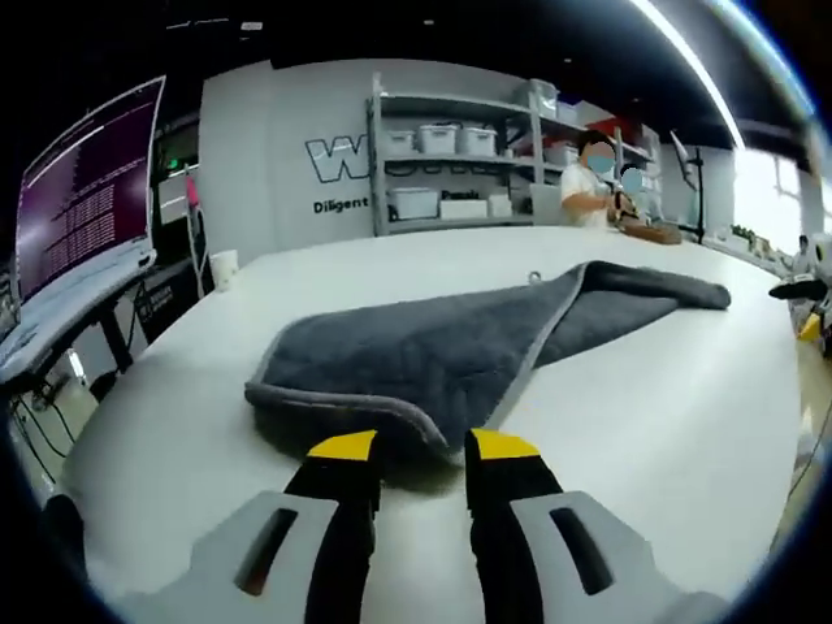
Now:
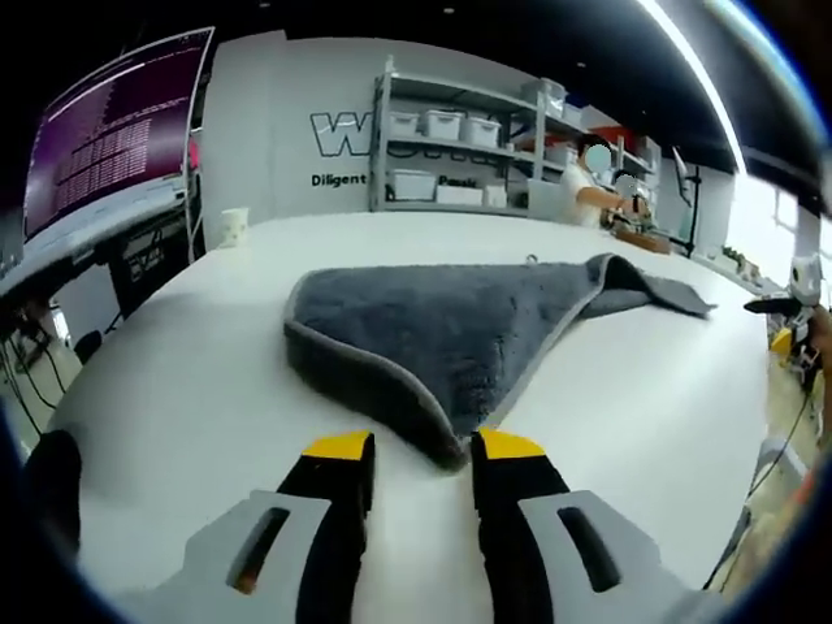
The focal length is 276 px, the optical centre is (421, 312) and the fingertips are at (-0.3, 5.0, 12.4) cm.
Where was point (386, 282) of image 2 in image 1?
[369, 323]
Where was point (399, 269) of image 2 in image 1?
[383, 308]
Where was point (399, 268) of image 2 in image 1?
[383, 307]
